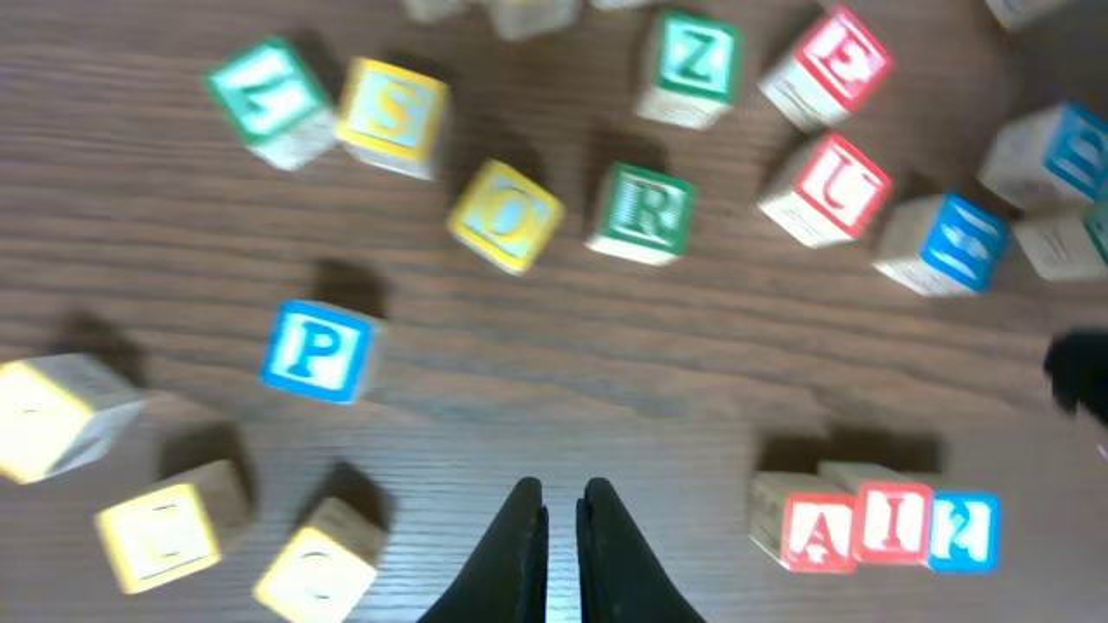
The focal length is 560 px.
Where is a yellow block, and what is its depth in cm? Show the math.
Position in the image: (506, 217)
Opposite edges: (465, 191), (545, 244)
Span in the image = sqrt((545 - 465)**2 + (244 - 191)**2) = 96 px
Actual span ~ 3.3 cm
Distance = focal length * actual span / span in the image = 560 * 3.3 / 96 = 19.2 cm
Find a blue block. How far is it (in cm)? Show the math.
Position in the image: (966, 513)
Opposite edges: (963, 572), (968, 493)
Span in the image = sqrt((968 - 963)**2 + (572 - 493)**2) = 79 px
Actual span ~ 3.2 cm
Distance = focal length * actual span / span in the image = 560 * 3.2 / 79 = 22.7 cm
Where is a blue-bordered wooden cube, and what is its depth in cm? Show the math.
Position in the image: (329, 338)
Opposite edges: (311, 396), (336, 306)
Span in the image = sqrt((336 - 311)**2 + (396 - 306)**2) = 93 px
Actual span ~ 3.2 cm
Distance = focal length * actual span / span in the image = 560 * 3.2 / 93 = 19.3 cm
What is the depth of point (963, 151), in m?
0.255
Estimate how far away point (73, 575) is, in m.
0.211
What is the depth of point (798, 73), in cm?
21.8
